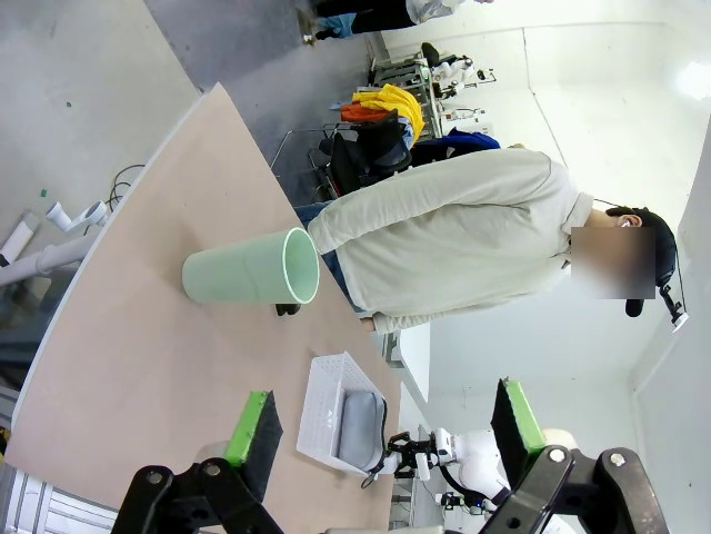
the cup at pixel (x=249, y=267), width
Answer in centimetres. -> 7.3 cm, roughly.
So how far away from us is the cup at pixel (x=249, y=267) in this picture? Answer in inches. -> Its depth is about 17.0 in.
